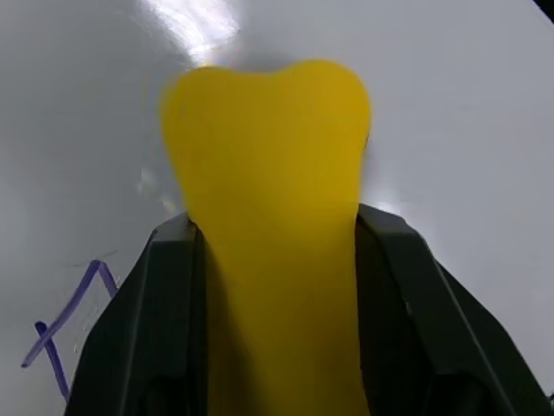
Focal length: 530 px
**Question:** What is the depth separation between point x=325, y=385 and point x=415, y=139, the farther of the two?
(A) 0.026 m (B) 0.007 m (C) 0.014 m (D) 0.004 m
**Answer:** A

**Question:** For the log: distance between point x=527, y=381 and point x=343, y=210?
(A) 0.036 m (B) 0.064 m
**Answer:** A

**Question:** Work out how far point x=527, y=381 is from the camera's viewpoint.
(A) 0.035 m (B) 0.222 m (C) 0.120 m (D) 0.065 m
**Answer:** D

